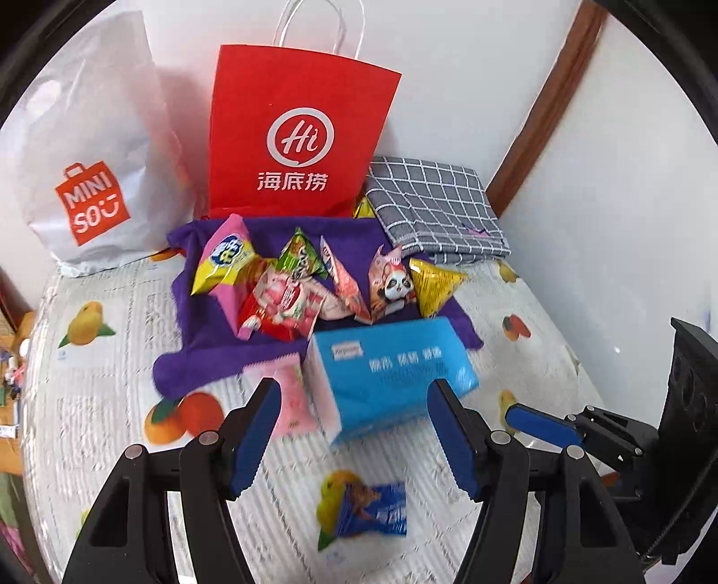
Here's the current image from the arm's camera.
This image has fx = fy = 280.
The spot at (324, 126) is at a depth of 28.6 centimeters.
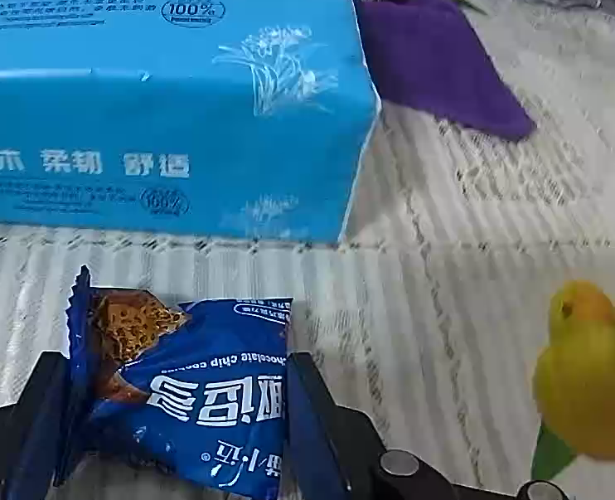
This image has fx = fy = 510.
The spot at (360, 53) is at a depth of 12.5 centimeters.
